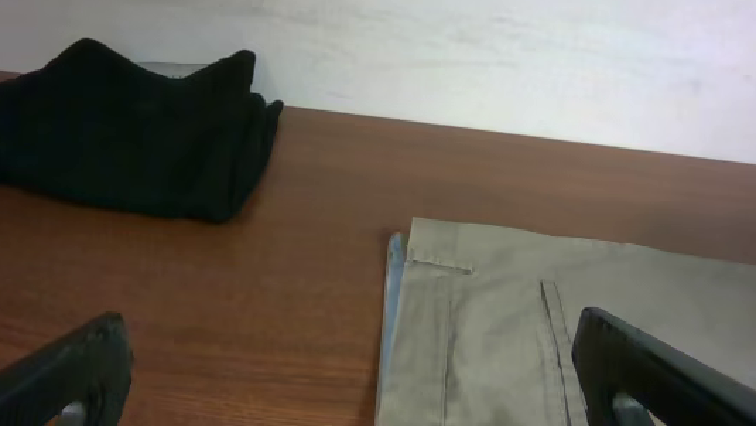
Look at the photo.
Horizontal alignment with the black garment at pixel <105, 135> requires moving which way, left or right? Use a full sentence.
Measured against the claw, the black garment at pixel <105, 135> lies left.

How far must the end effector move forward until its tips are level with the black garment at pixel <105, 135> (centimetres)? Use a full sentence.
The forward offset of the black garment at pixel <105, 135> from the gripper's fingertips along the approach axis is 35.3 centimetres.

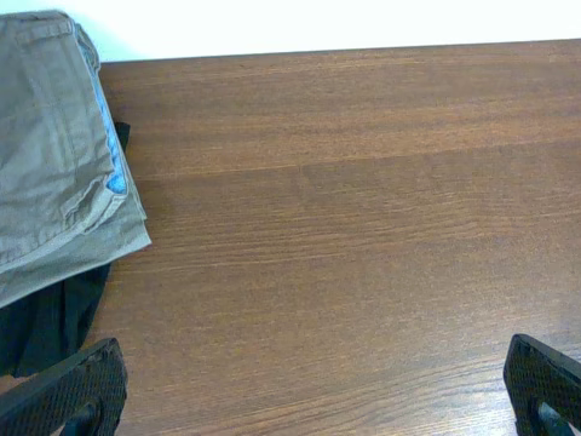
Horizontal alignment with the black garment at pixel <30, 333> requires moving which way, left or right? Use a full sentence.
Measured against the claw, the black garment at pixel <30, 333> lies left.

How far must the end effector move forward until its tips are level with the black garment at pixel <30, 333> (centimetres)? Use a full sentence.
The forward offset of the black garment at pixel <30, 333> from the gripper's fingertips along the approach axis is 19.2 centimetres.

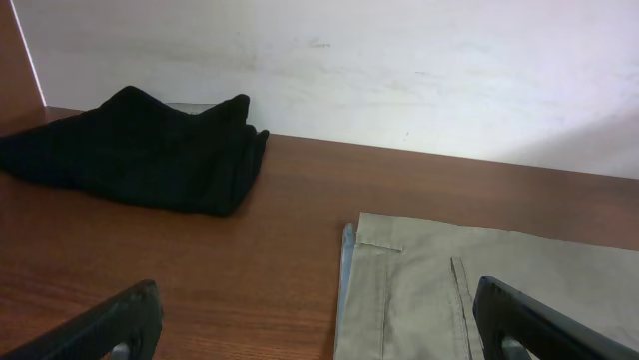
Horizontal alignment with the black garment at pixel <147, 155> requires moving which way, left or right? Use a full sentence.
Measured against the claw, the black garment at pixel <147, 155> lies left.

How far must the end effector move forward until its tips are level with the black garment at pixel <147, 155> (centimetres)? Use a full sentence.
The forward offset of the black garment at pixel <147, 155> from the gripper's fingertips along the approach axis is 35.2 centimetres.

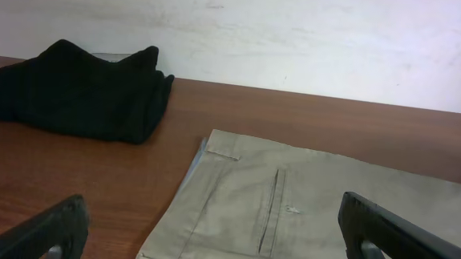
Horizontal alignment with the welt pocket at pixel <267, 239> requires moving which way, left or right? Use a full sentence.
Measured against the claw, the welt pocket at pixel <267, 239> lies right.

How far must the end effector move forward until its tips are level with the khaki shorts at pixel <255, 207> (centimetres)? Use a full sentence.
The forward offset of the khaki shorts at pixel <255, 207> from the gripper's fingertips along the approach axis is 16.4 centimetres.

